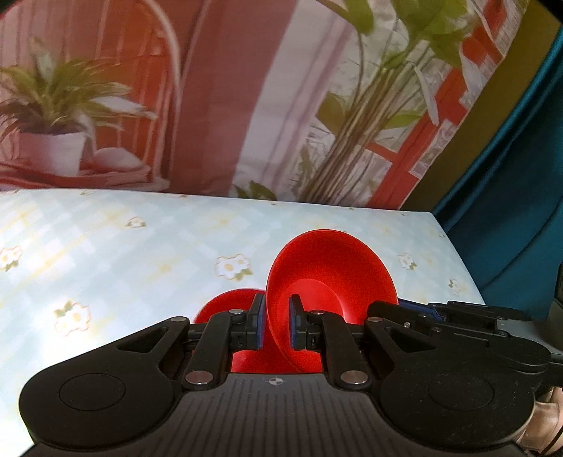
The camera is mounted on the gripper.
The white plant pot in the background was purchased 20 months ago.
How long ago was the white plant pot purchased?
20 months ago
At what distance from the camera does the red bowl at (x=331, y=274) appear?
Estimated at 8.9 inches.
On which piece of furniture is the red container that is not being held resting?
Table
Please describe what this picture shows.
A black gripper holds a tilted red container near a second red container on a pale floral surface, with leafy plants in the background.
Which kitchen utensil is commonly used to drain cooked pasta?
A colander
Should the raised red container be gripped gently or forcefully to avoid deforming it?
Gently
